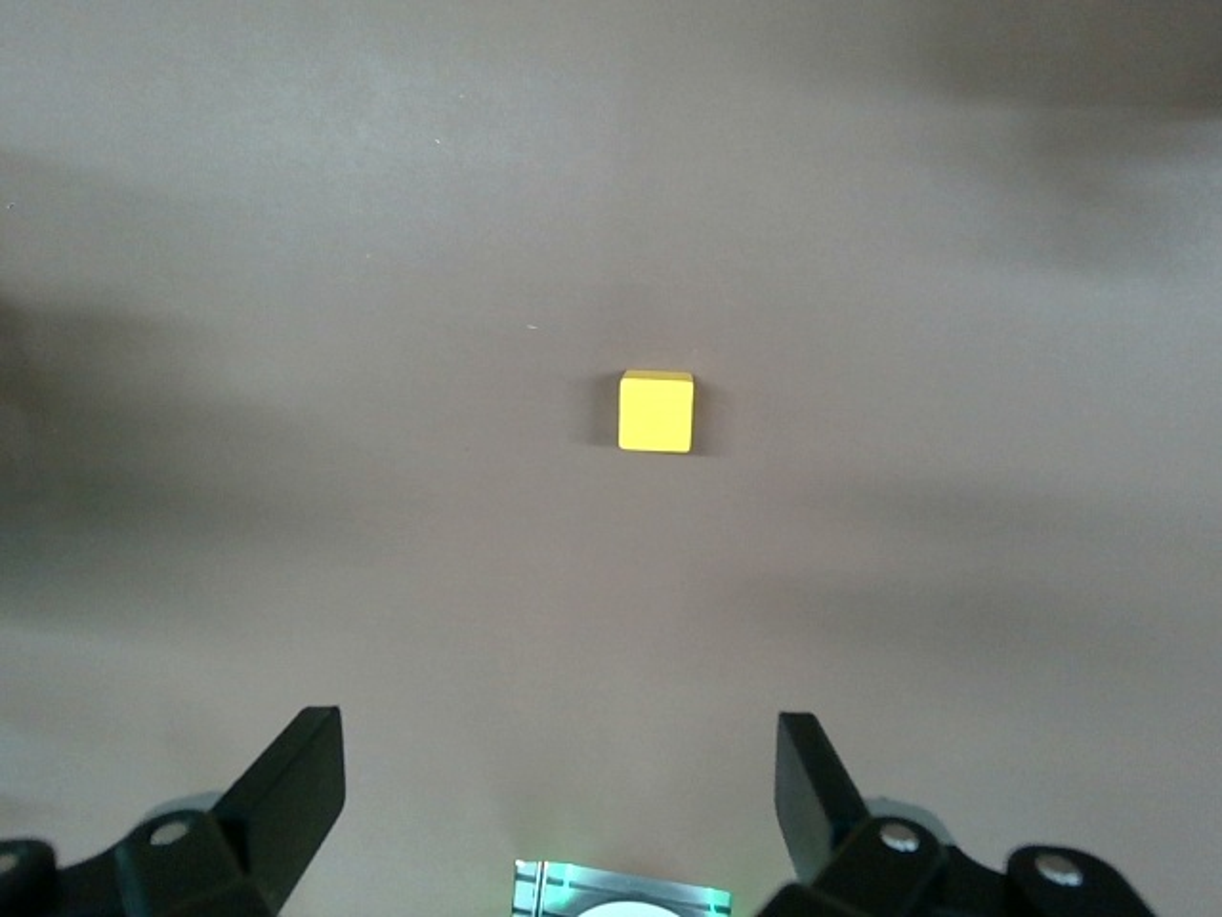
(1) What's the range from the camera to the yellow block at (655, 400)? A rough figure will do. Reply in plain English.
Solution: The depth is 51cm.
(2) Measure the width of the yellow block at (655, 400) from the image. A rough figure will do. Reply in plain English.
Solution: Probably around 5cm.
